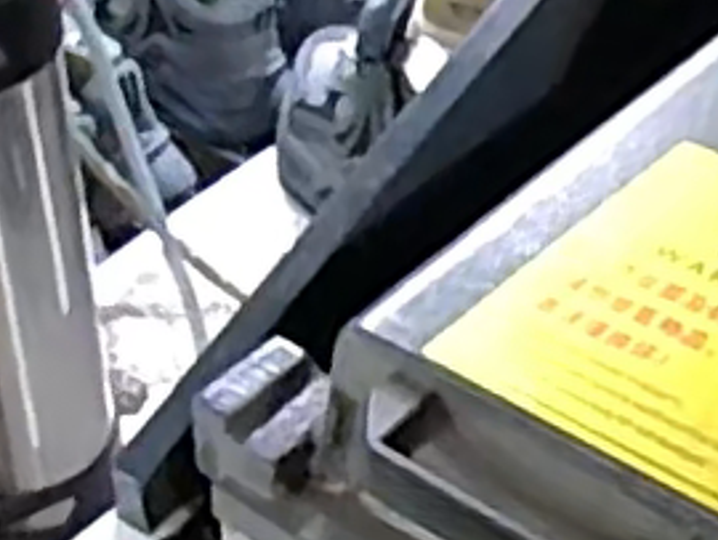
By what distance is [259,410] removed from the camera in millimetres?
618

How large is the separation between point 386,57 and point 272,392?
16.48 inches

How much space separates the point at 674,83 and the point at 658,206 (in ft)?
0.313

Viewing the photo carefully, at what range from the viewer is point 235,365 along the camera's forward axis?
0.642m

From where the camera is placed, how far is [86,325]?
0.794m

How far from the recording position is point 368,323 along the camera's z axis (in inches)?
22.29

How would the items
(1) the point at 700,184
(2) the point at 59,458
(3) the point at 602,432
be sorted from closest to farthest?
(3) the point at 602,432 < (1) the point at 700,184 < (2) the point at 59,458

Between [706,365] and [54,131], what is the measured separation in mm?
342

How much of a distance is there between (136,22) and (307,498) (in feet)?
2.292

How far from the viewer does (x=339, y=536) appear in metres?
0.600

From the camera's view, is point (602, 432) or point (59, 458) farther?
point (59, 458)

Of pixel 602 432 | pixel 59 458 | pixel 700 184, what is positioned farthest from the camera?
pixel 59 458

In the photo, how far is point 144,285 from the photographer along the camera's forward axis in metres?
1.002

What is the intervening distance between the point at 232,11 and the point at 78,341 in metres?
0.463

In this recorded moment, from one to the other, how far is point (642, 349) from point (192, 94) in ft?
2.452

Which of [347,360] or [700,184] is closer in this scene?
[347,360]

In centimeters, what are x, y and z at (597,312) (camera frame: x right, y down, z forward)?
(8.4, 1.5, 54.8)

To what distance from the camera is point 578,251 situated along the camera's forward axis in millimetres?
579

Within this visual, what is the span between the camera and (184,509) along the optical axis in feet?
2.169

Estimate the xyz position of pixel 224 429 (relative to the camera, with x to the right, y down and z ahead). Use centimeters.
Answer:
(-5.6, 6.7, 62.1)

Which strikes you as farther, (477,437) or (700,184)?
(700,184)

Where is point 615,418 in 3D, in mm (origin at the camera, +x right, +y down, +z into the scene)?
(85, 50, 511)

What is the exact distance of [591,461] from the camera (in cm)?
50.8
